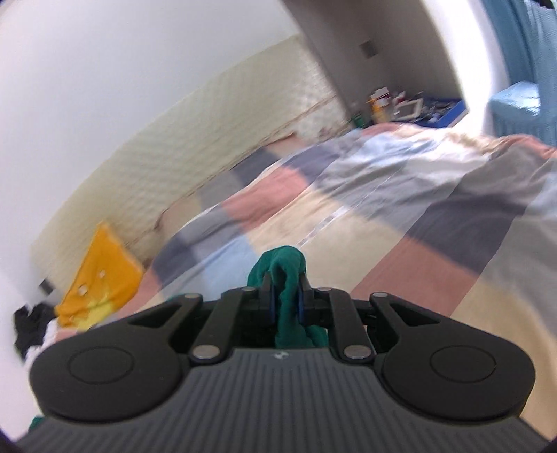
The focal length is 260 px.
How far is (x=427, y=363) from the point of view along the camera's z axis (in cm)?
4.7

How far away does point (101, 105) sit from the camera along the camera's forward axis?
0.884m

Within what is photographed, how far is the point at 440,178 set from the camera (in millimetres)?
468

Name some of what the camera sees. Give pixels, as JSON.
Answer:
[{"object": "blue curtain", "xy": [536, 52]}]

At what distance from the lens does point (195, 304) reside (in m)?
0.084

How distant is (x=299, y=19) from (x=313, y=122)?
53.7cm

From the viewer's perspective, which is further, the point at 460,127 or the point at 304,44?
the point at 304,44

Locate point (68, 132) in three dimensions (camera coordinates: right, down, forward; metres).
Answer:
(-1.019, -0.392, 0.858)

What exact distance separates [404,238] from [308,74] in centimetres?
92.3

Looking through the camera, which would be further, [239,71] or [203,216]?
[239,71]

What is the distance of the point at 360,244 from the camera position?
487 millimetres

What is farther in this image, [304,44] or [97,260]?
[304,44]

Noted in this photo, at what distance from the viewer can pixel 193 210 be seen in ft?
2.983

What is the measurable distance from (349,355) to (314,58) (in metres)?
1.268

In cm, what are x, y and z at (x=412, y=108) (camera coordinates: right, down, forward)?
(59.7, -49.4, 101.6)

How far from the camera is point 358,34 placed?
42.16 inches

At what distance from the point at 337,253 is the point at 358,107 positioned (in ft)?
3.130

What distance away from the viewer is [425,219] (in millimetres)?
426
